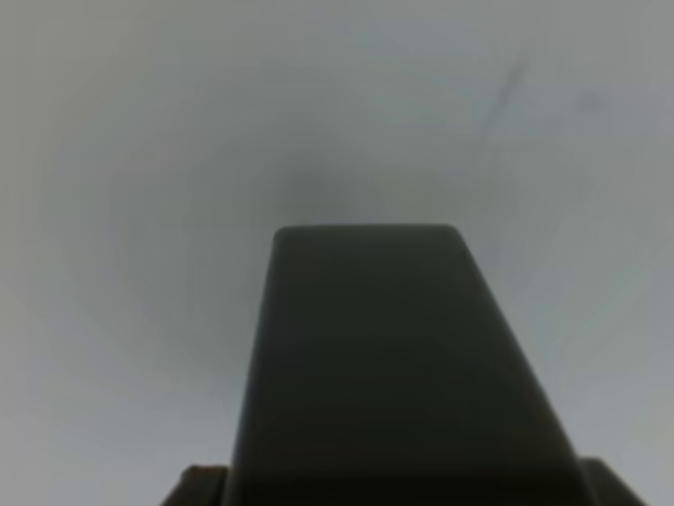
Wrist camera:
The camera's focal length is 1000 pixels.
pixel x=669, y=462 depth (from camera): 23.8 centimetres
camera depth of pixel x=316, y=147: 21.0 centimetres
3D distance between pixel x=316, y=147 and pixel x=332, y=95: 1.2 centimetres
